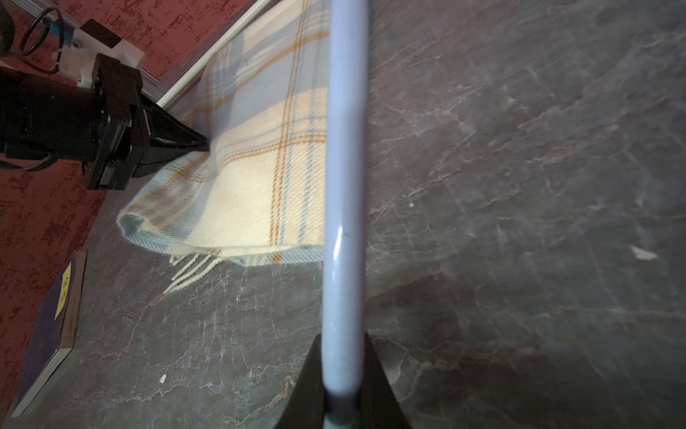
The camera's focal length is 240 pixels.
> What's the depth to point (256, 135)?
Estimated at 7.8 inches.
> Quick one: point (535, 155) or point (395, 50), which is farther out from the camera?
The farther one is point (395, 50).
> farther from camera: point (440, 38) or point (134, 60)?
Point (134, 60) is the farther one.
